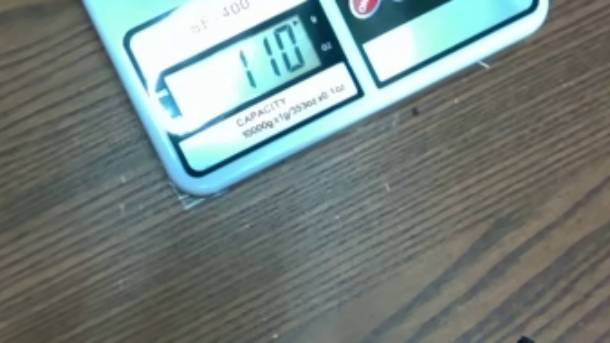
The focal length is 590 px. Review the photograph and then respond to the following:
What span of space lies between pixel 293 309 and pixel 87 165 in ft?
0.303

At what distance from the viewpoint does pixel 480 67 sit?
0.235 m

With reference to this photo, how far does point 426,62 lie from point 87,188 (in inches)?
5.14

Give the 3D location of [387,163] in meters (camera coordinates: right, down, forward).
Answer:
(0.030, -0.003, 0.226)

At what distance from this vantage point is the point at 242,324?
0.694ft

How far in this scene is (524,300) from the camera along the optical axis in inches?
9.00

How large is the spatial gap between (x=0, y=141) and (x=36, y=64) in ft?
0.105

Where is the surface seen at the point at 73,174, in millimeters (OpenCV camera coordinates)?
(-85, 1, 207)

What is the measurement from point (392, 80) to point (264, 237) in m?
0.072

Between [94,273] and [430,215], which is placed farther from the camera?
[430,215]

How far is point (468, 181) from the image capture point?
0.230 m

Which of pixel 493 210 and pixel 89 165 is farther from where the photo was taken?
pixel 493 210

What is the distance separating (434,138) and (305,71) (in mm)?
57

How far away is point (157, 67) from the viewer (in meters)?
0.198

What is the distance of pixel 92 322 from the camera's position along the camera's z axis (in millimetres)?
203

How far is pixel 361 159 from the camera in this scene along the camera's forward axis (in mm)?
224

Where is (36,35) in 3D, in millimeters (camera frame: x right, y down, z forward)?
(-101, -52, 210)

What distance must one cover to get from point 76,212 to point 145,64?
60 mm

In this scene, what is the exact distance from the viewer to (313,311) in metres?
0.216

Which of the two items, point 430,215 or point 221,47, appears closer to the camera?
point 221,47

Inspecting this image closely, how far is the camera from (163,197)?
211 mm
